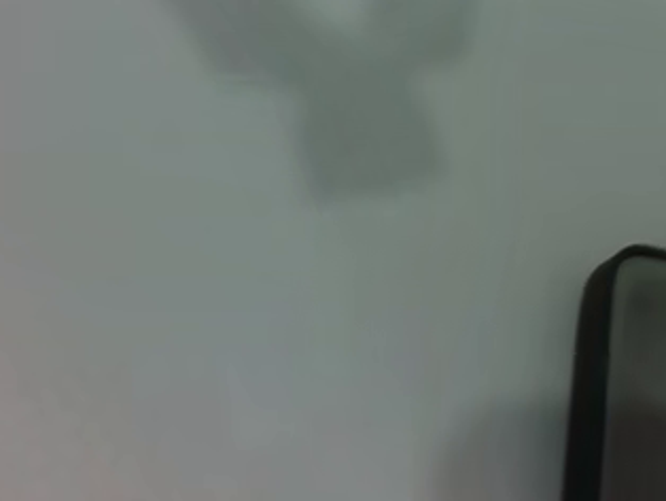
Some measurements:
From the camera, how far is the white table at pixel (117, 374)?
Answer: 22.3 centimeters.
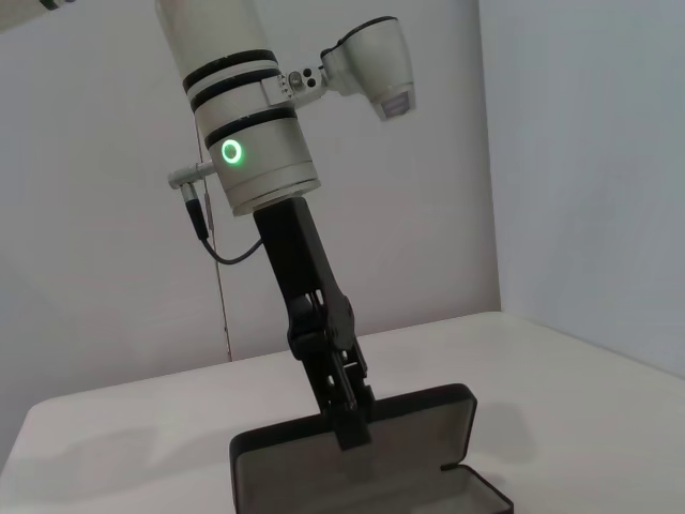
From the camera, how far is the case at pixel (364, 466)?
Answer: 40.8 centimeters.
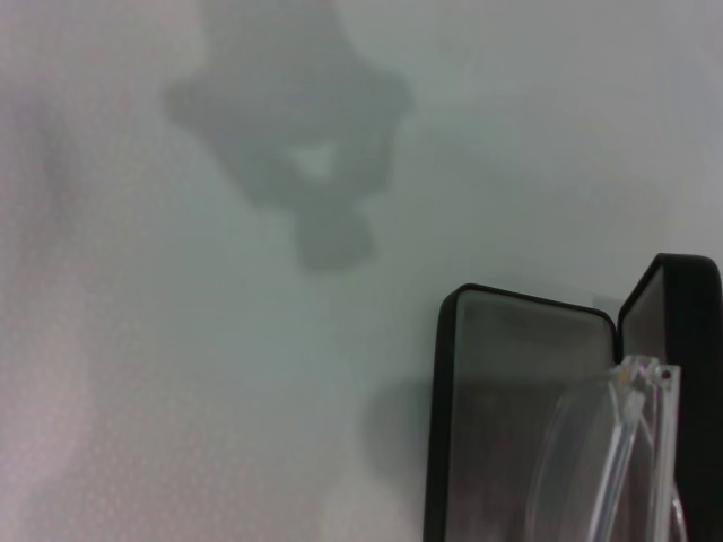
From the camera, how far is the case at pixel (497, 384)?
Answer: 23.0 centimeters.
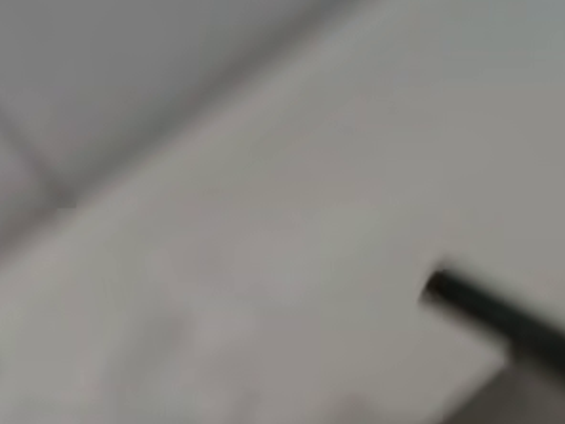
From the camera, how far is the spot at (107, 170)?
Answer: 77.3 centimeters.
